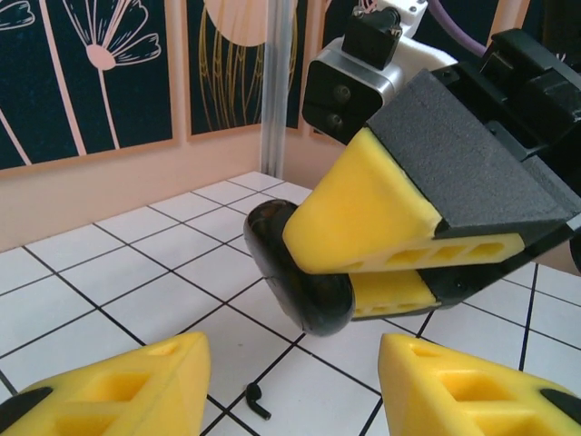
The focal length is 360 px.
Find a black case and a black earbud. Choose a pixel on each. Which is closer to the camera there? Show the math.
Black case: pixel (305, 292), depth ≈ 10.3 cm
Black earbud: pixel (256, 399), depth ≈ 30.8 cm
Comparison: 10.3 < 30.8
Answer: black case
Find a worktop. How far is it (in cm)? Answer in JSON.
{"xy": [91, 282], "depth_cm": 43.9}
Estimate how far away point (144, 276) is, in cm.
46.1
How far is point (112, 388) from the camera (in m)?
0.067
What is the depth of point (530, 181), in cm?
9.1
